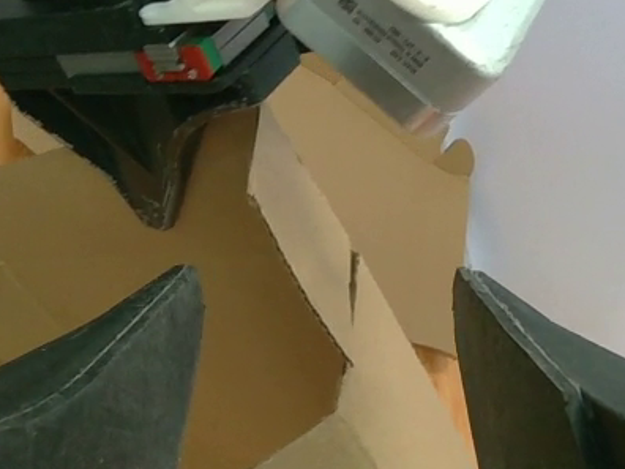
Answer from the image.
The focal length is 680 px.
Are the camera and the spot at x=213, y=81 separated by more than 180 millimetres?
No

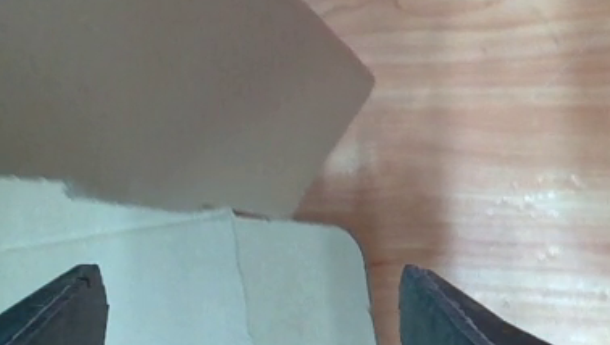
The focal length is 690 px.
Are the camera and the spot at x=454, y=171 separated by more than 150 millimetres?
Yes

